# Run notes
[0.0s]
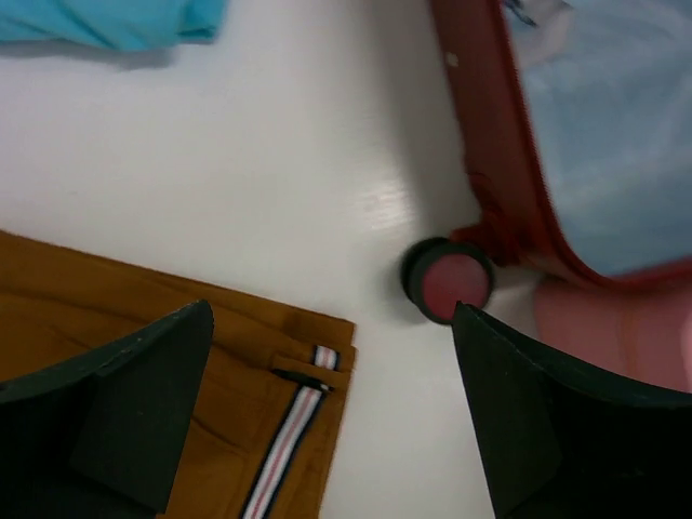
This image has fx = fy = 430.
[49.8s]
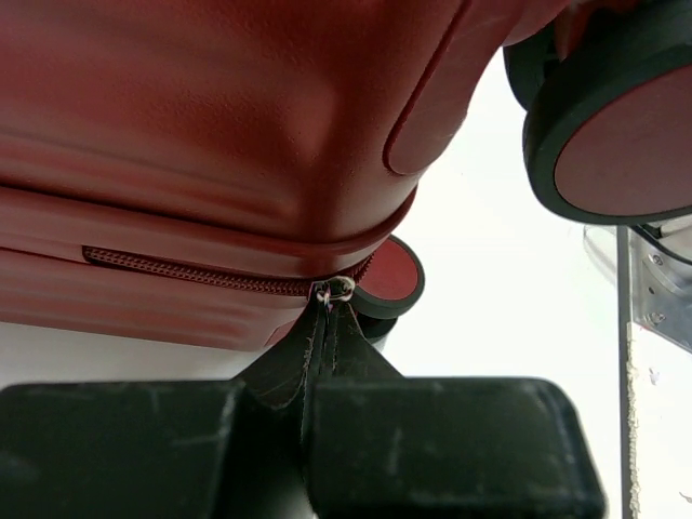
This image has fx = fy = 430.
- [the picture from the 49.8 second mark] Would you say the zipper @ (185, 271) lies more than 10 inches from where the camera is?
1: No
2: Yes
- 1: No
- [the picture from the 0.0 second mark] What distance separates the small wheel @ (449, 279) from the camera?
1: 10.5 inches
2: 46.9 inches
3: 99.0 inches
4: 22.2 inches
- 1: 10.5 inches
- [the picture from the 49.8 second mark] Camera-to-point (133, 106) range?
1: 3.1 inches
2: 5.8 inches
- 1: 3.1 inches
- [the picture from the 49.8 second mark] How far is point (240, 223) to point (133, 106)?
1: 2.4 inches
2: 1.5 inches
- 2: 1.5 inches
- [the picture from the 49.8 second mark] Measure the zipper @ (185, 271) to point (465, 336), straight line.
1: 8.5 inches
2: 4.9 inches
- 1: 8.5 inches
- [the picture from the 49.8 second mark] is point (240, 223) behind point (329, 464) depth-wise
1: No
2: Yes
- 2: Yes
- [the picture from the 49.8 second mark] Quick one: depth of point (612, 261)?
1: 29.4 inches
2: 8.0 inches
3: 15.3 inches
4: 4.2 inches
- 3: 15.3 inches
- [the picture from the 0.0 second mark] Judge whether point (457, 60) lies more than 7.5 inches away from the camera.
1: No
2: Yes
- 2: Yes
